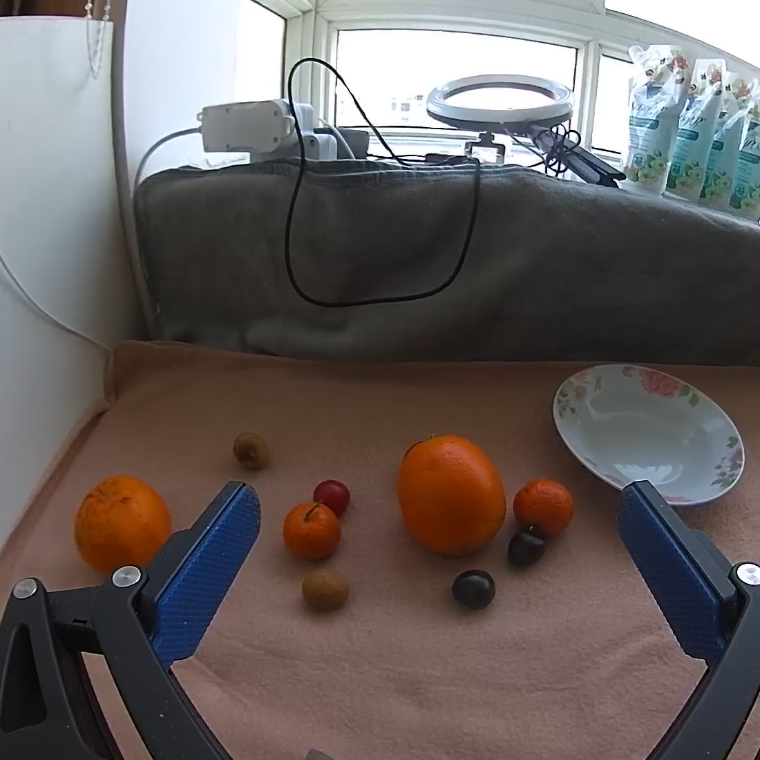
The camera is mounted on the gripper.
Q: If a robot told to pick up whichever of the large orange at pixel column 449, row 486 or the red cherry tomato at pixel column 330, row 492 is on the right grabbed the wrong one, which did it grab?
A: the red cherry tomato
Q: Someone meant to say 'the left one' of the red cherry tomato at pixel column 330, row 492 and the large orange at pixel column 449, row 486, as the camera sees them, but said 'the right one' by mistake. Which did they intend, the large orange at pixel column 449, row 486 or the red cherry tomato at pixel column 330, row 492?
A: the red cherry tomato
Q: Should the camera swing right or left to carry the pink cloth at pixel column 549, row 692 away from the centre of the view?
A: left
